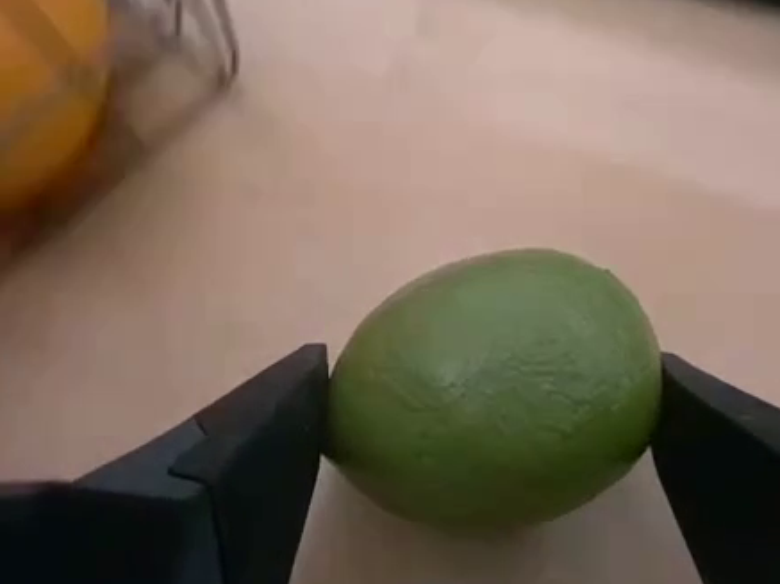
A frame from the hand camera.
Measure the width of the green fruit at <497, 399> from the image. Give it in centimetres. A rough figure will do. Format: JSON
=> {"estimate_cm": 5}
